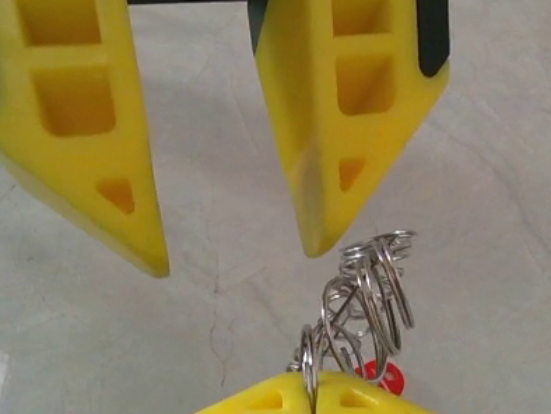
* **the point at <24, 336> vs the point at <453, 203> farther:** The point at <453, 203>
* **camera-to-point at <253, 246> distance:** 31.4cm
* **camera-nearest of the point at <434, 400> and the point at <98, 181>:** The point at <98, 181>
* **lens-to-point at <101, 148> distance:** 8.5cm
* **camera-to-point at <18, 258> distance:** 29.2cm
